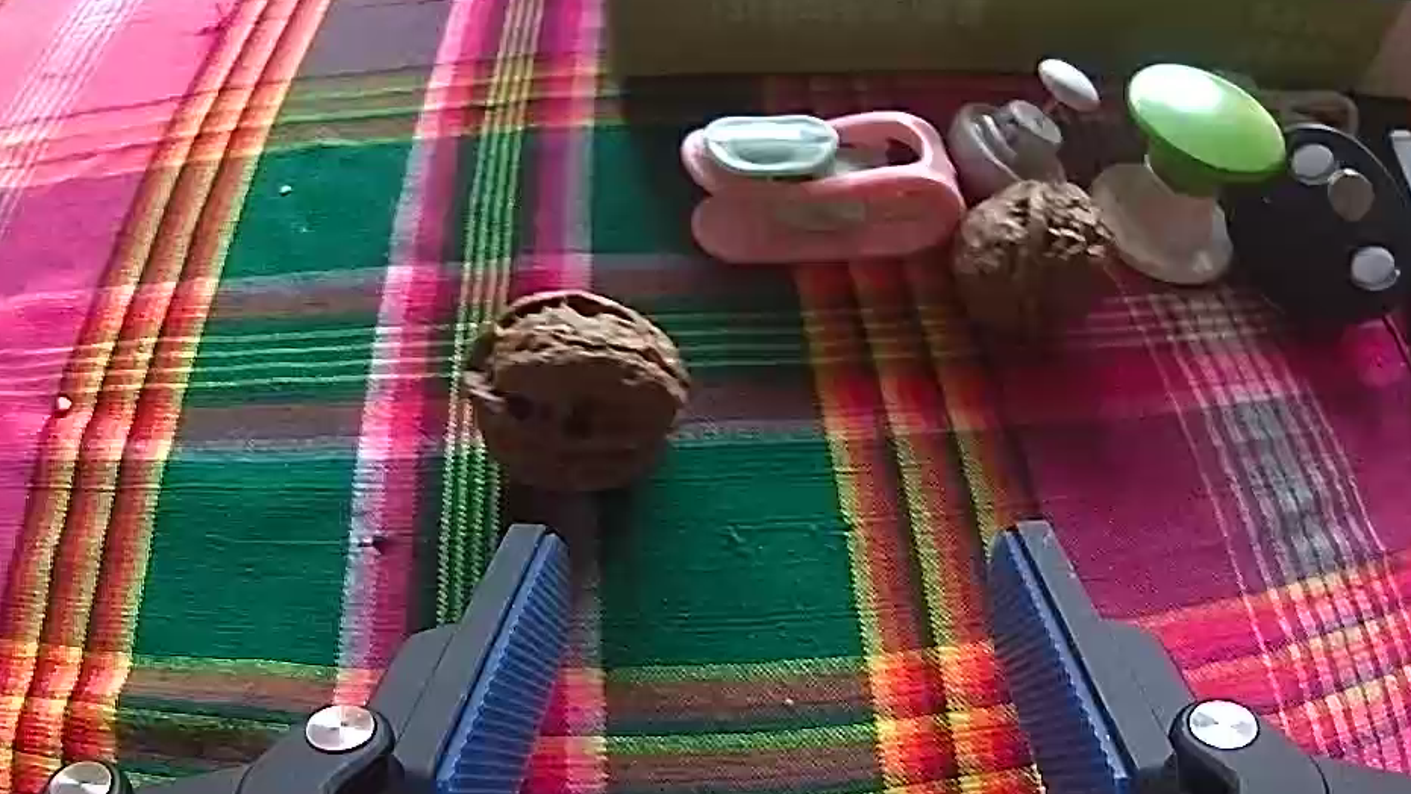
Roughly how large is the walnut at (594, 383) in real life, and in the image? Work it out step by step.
True span ≈ 3.0 cm
Edge pixels: (482, 437), (675, 345)
Apparent span = √((675 - 482)² + (437 - 345)²) = 214 px
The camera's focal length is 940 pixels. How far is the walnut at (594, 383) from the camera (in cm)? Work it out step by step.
Distance from the camera = focal length × true span / apparent span = 940 × 3.0 / 214 = 13.2 cm
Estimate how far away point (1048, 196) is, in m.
0.151
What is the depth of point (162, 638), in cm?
11.4
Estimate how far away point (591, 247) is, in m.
0.169
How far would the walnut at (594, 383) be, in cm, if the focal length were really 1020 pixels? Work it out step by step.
Distance from the camera = focal length × true span / apparent span = 1020 × 3.0 / 214 = 14.3 cm
